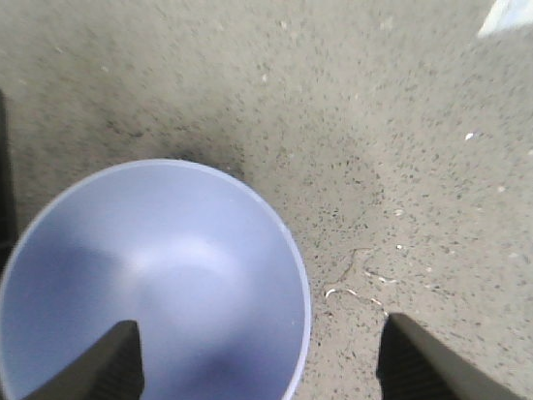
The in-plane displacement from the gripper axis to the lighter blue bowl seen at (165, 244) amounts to 5.9 cm to the left and 4.3 cm down.
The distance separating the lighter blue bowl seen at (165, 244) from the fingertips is 18.3 cm.
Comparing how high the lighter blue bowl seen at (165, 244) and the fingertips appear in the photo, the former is higher.
